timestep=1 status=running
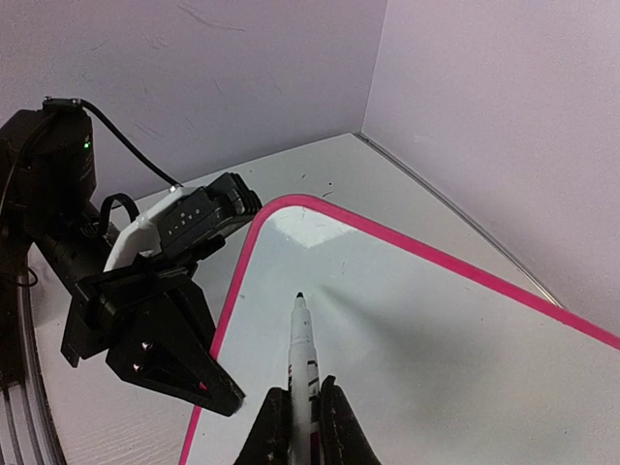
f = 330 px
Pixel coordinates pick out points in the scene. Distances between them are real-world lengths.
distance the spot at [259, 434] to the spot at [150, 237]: 129 mm
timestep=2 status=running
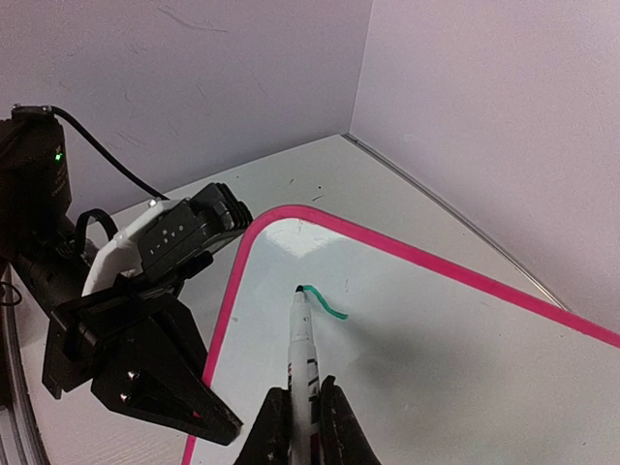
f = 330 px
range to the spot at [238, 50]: 476 mm
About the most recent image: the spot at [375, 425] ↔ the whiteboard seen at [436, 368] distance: 39 mm
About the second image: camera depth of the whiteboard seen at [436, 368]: 122 mm
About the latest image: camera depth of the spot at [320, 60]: 587 mm
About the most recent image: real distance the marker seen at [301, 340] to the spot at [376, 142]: 681 mm
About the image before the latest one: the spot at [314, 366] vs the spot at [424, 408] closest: the spot at [314, 366]
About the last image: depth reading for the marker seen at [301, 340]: 107 mm
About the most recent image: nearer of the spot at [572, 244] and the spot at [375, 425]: the spot at [375, 425]
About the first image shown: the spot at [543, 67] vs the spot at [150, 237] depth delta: 204 mm
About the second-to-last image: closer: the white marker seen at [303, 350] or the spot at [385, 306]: the white marker seen at [303, 350]
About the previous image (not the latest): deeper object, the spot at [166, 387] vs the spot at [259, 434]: the spot at [166, 387]
